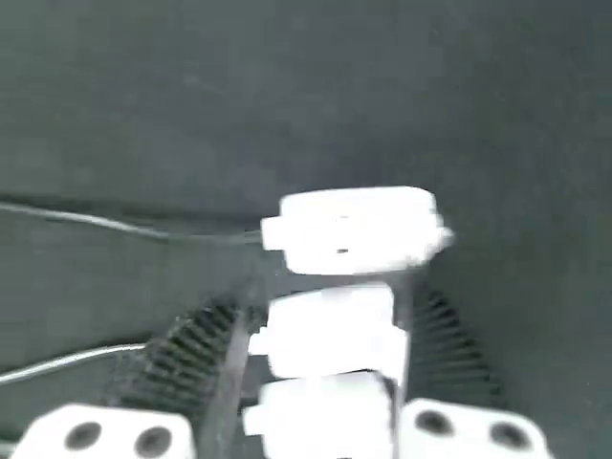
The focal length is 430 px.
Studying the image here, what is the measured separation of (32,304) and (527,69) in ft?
0.644

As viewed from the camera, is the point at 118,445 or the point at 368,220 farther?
the point at 368,220

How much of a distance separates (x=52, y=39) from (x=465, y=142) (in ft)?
0.468

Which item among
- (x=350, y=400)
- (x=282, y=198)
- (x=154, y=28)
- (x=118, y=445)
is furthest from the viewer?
(x=350, y=400)

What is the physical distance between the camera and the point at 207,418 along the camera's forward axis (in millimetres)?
80

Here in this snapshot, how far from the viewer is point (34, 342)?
16.3 centimetres

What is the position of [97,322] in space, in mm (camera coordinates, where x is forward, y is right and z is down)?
(163, -76, 37)

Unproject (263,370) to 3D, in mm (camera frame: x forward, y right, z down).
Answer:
(182, -16, 62)

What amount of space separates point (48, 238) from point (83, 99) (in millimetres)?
50

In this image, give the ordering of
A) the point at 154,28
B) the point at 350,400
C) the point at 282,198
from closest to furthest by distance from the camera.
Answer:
the point at 154,28
the point at 282,198
the point at 350,400

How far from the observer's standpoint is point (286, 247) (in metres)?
0.163

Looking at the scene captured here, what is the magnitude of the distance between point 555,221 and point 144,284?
0.162m

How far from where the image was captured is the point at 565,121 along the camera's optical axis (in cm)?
16.2

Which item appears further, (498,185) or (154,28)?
(498,185)

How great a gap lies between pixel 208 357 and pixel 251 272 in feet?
0.236

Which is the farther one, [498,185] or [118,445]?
[498,185]

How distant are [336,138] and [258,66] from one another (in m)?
0.036

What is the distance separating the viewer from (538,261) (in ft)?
0.591

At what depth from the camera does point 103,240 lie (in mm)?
155

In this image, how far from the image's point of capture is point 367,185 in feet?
0.529

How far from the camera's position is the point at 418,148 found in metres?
0.159

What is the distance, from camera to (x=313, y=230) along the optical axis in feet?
0.529

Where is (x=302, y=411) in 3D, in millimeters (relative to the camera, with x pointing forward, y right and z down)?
(177, 1, 77)
